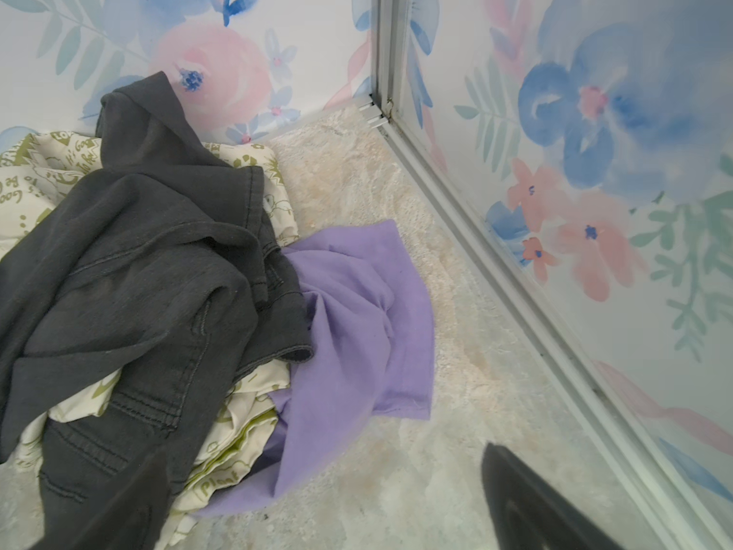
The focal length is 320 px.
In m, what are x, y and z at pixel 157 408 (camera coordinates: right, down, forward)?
(-0.143, 0.085, 0.204)

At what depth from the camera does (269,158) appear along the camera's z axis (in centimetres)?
38.2

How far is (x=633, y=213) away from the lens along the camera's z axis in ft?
0.878

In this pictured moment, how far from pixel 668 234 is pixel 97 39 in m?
0.523

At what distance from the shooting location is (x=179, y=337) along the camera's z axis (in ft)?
0.665

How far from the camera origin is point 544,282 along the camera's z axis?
0.382m

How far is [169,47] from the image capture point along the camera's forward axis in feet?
1.101

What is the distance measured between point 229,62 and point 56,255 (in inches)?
11.32

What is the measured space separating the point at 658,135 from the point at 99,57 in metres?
0.491

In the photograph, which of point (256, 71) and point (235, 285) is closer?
point (235, 285)

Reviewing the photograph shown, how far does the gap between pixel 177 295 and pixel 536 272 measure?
364 millimetres

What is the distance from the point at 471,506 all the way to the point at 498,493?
0.697 ft

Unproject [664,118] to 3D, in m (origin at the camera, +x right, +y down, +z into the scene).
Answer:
(0.183, -0.091, 0.228)

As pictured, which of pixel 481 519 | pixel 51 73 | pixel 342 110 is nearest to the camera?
pixel 481 519

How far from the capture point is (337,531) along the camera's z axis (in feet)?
0.827

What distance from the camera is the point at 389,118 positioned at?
0.491m

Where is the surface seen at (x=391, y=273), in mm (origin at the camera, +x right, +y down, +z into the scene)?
(22, -1, 334)

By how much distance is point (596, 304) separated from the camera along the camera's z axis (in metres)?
0.331

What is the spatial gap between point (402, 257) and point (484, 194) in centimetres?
15.0

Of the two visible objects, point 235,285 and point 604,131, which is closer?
point 235,285

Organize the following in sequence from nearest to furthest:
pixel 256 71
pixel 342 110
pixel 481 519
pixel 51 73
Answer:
1. pixel 481 519
2. pixel 51 73
3. pixel 256 71
4. pixel 342 110

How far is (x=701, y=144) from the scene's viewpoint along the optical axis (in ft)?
0.714

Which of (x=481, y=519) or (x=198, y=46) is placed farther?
(x=198, y=46)
